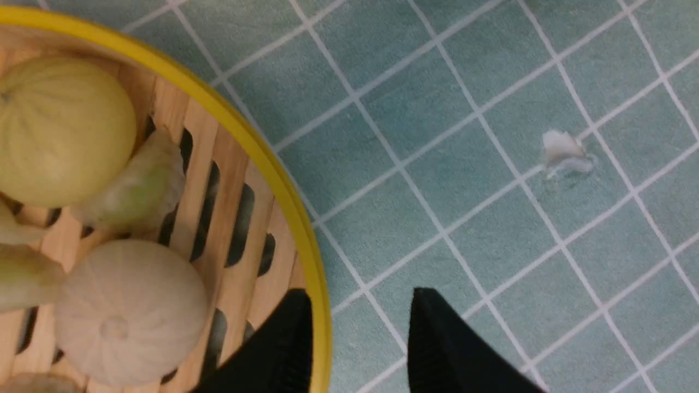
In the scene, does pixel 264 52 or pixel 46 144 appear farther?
pixel 264 52

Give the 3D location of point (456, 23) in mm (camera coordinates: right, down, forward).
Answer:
(51, -88, 243)

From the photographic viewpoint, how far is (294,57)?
23.3 centimetres

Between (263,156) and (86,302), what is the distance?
0.249 feet

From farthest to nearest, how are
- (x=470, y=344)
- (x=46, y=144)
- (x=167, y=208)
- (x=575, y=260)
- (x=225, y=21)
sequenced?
(x=575, y=260) > (x=225, y=21) > (x=167, y=208) > (x=46, y=144) > (x=470, y=344)

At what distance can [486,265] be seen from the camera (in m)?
0.24

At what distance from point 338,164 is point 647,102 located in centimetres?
16.4

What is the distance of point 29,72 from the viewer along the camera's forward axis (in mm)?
168

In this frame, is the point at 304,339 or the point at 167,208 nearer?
the point at 304,339

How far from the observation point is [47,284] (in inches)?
7.48

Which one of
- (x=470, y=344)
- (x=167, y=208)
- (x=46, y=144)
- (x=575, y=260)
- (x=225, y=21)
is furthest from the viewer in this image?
(x=575, y=260)

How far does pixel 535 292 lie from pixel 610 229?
5.1 cm

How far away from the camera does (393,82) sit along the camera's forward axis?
0.784ft

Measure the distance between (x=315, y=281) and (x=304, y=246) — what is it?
1.4cm

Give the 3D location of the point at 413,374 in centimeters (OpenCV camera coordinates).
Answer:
(1.4, 3.9, 11.2)

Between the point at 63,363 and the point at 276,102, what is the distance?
14.1 cm

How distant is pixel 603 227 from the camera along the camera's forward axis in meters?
0.25

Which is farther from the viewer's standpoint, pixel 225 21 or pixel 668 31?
pixel 668 31

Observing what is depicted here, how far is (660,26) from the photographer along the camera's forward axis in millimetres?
257

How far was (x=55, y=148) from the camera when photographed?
163 mm

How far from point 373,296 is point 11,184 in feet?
0.50

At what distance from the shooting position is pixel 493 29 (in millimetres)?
246

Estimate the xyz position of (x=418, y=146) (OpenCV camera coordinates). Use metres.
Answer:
(0.033, -0.028, 0.240)
